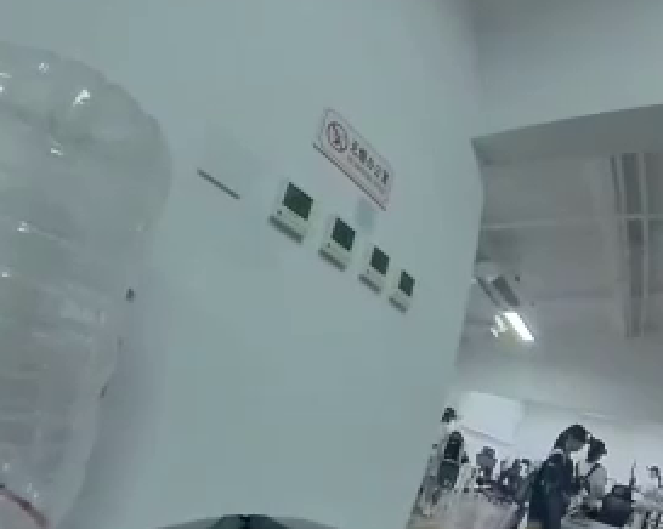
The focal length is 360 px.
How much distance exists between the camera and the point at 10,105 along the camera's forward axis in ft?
0.612

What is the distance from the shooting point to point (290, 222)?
706mm

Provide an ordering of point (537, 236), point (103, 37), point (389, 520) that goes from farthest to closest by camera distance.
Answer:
point (537, 236), point (389, 520), point (103, 37)

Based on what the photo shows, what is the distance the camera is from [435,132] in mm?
1181

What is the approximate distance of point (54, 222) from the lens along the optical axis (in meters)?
0.206

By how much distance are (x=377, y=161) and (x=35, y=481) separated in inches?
36.12

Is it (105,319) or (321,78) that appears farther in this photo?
(321,78)

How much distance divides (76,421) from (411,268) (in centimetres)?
89.2

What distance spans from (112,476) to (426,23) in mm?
1584

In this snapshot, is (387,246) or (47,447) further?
(387,246)

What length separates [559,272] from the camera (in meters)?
4.486

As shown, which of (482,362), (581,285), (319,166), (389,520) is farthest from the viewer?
(482,362)

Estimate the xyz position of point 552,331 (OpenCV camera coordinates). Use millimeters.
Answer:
(3309, 861, 5233)

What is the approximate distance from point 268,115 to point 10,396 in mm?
646

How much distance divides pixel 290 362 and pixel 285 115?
48.7 centimetres

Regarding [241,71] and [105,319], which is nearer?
[105,319]

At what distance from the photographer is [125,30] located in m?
0.498

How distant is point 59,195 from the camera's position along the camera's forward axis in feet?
0.687

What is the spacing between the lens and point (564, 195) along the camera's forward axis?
3313mm

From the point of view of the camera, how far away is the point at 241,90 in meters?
0.653

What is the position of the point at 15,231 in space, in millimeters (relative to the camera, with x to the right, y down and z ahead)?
(-197, -31, 182)

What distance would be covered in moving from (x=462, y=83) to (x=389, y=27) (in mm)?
462

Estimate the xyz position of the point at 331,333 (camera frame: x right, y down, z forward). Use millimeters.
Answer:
(2, 143, 765)
